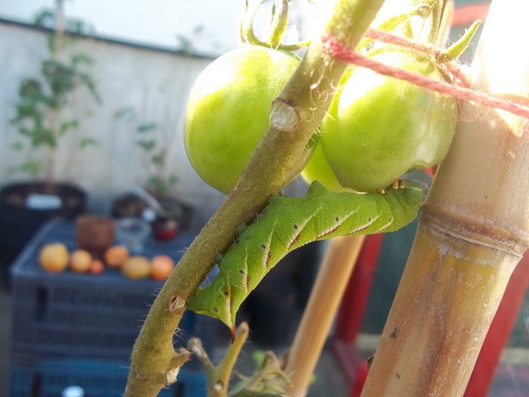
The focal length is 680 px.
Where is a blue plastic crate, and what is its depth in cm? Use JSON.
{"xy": [87, 305], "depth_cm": 119.9}
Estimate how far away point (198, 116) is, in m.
0.48
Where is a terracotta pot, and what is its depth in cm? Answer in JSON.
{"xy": [95, 233], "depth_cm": 127.9}
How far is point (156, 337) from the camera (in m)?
0.47
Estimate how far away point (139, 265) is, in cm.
123.3
